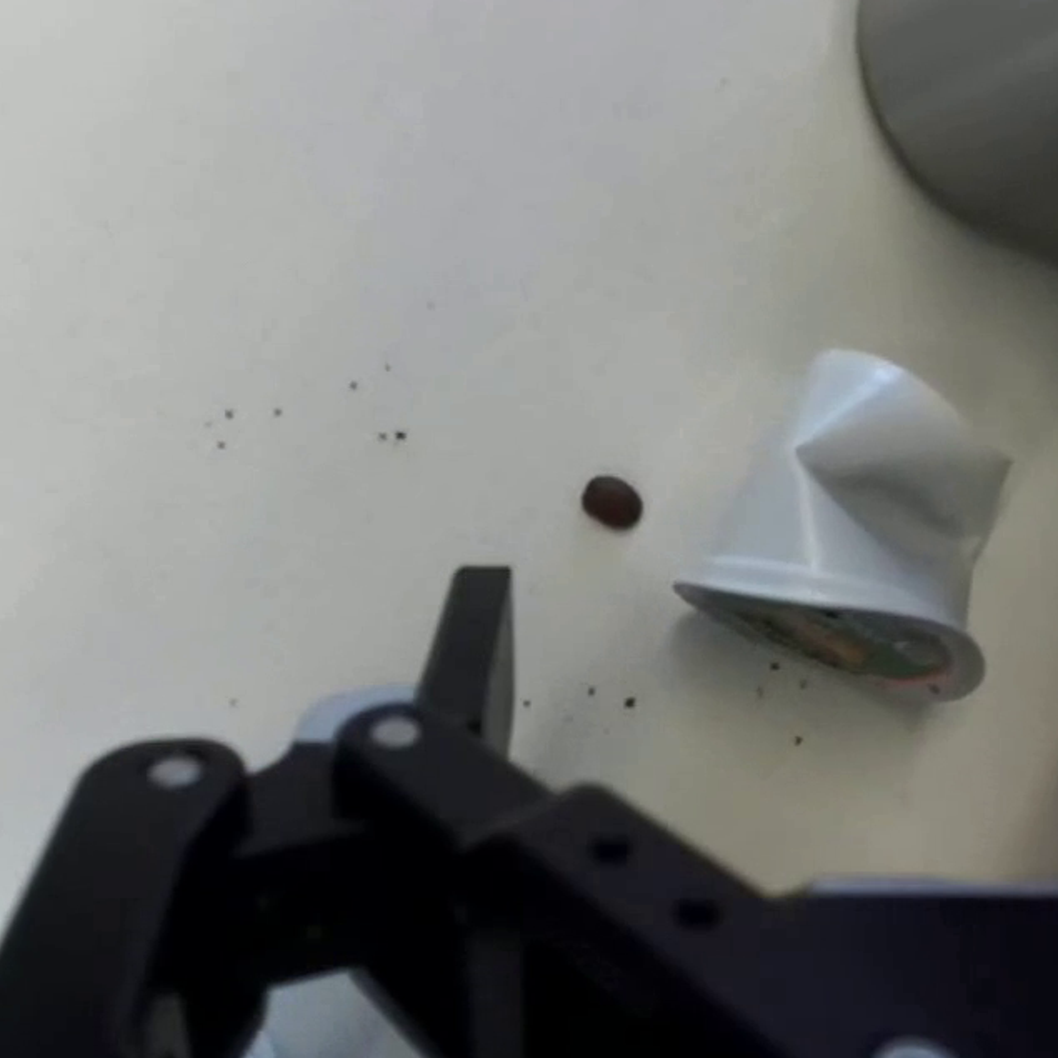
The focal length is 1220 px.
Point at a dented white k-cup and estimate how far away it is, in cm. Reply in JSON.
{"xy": [833, 578], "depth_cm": 17.6}
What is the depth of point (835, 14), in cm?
21.3
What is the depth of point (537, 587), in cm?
20.8
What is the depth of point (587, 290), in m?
0.207
